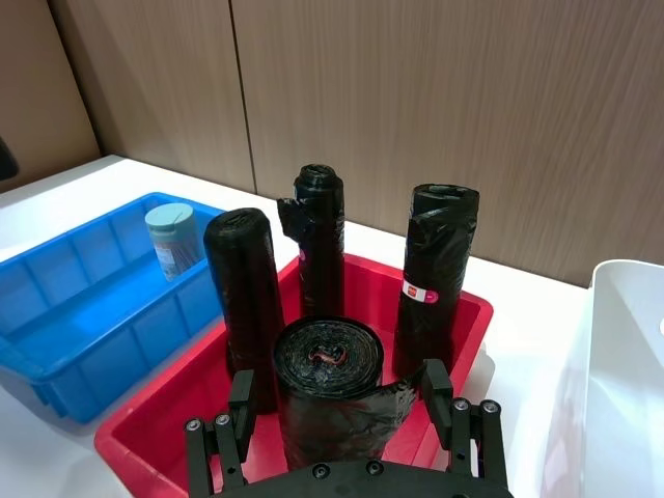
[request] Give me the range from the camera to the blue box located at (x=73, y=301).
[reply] 17.2 inches
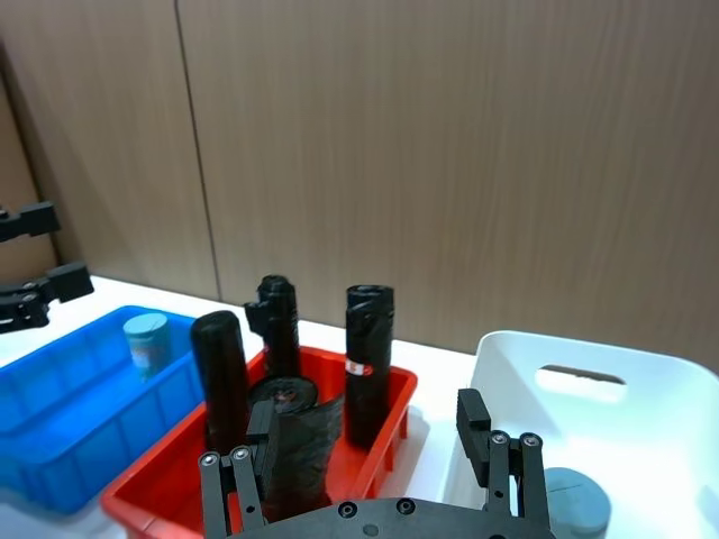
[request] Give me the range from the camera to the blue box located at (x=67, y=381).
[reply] 20.7 inches
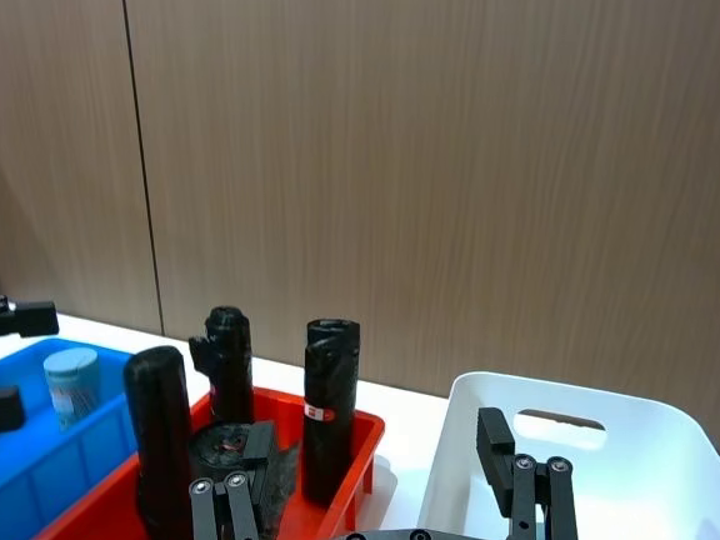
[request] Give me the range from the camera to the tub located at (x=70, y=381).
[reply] 19.3 inches
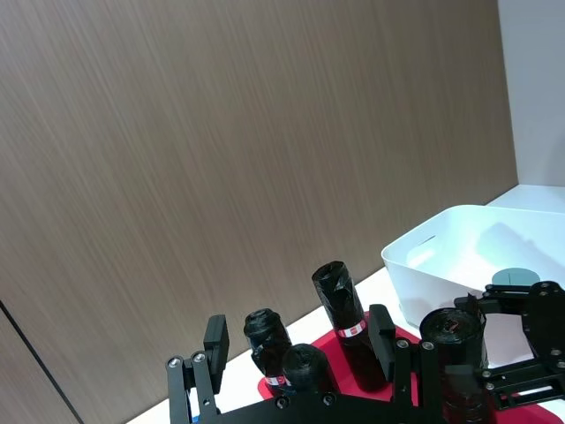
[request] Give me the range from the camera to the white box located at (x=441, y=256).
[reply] 22.5 inches
